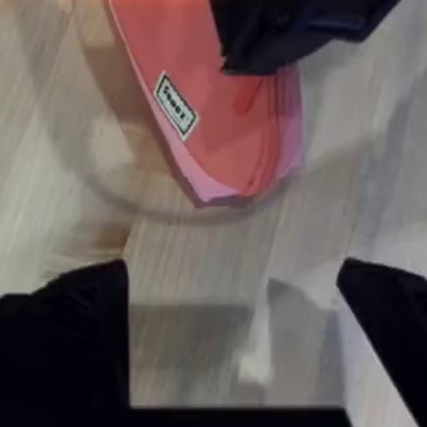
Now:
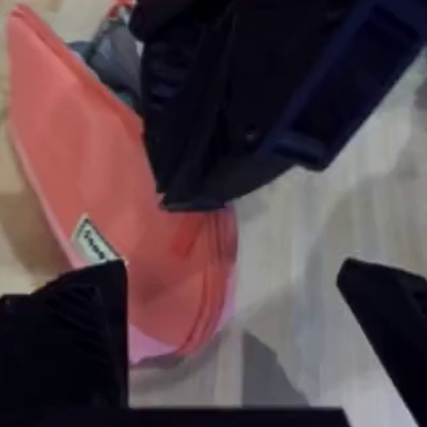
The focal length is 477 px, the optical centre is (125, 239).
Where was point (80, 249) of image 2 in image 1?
[161, 103]
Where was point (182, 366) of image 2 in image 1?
[248, 205]
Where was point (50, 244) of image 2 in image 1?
[139, 95]
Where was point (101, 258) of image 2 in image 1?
[179, 112]
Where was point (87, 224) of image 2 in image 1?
[165, 80]
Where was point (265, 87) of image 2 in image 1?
out of view
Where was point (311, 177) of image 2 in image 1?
[421, 14]
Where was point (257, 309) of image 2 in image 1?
[330, 158]
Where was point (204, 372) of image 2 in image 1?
[270, 212]
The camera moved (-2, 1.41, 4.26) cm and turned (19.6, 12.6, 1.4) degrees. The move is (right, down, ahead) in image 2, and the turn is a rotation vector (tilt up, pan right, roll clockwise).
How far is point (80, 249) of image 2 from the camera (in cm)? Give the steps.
In image 1: (161, 103)
Lens distortion: small
Corrected for the turn = (161, 103) rotated by (-19.6, -12.6, -1.4) degrees = (54, 270)
Disparity in x = 54 − 80 = -26 px
Pixels from centre = 54 − 125 = -71 px
Depth = (focal length × move right − pixels from centre × move ahead) ÷ disparity = (477 × (-2) − (-71) × 4.26) ÷ (-26) = (-954 − (-302.46)) ÷ (-26) = -651.54 ÷ (-26) = 25.1 cm
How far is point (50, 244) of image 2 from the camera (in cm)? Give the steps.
In image 1: (139, 95)
Lens distortion: small
Corrected for the turn = (139, 95) rotated by (-19.6, -12.6, -1.4) degrees = (32, 263)
Disparity in y = 263 − 244 = 19 px
Pixels from centre = 263 − 239 = 24 px
Depth = (focal length × move down − pixels from centre × move ahead) ÷ disparity = (477 × 1.41 − 24 × 4.26) ÷ 19 = (672.57 − 102.24) ÷ 19 = 570.33 ÷ 19 = 30.0 cm
